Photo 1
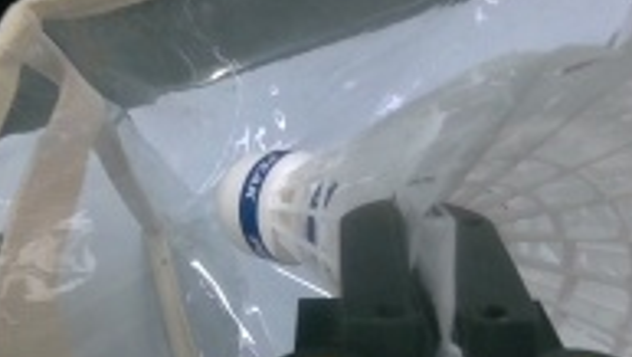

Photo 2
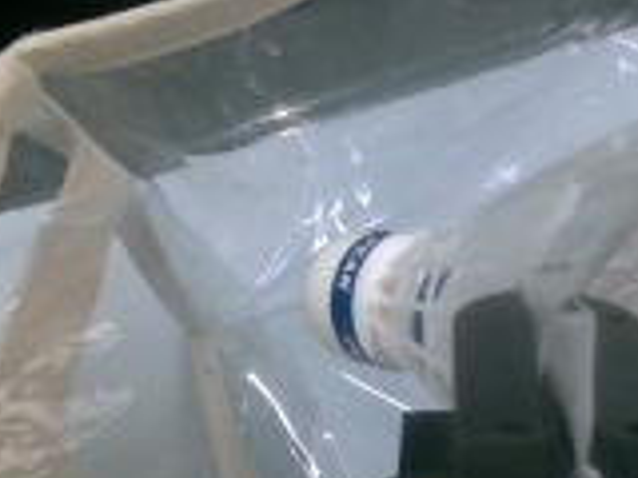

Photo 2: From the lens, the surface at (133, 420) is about 32.4 centimetres away.
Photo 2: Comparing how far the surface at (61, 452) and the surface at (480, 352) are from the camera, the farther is the surface at (61, 452).
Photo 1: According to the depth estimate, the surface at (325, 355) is 7.5 centimetres from the camera.
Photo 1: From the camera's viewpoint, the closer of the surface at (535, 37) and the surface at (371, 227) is the surface at (371, 227).
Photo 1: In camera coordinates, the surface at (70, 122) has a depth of 20.5 centimetres.
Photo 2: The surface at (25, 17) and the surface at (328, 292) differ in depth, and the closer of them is the surface at (328, 292).
